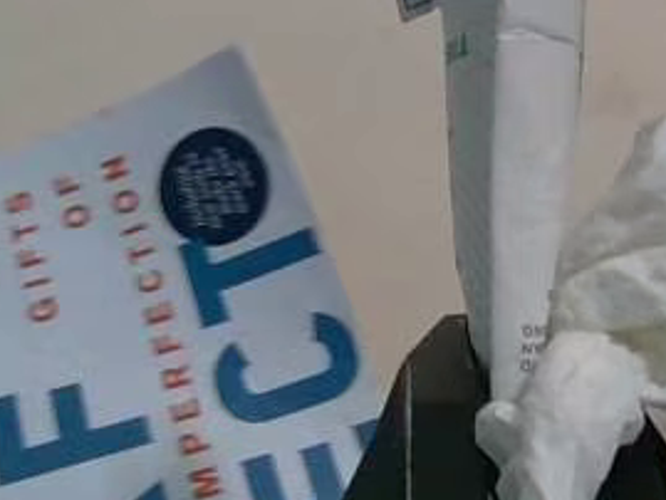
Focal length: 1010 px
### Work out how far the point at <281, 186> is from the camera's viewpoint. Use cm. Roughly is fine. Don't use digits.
twenty-nine centimetres

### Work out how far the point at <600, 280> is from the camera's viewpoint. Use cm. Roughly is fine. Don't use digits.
eight centimetres

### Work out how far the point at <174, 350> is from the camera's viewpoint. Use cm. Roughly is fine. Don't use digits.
twenty-nine centimetres

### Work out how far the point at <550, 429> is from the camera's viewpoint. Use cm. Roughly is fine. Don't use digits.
seven centimetres

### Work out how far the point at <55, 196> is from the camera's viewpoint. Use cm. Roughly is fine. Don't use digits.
thirty-one centimetres

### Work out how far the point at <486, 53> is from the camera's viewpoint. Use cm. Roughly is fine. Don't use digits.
nine centimetres

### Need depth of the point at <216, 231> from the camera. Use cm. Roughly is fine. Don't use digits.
thirty centimetres

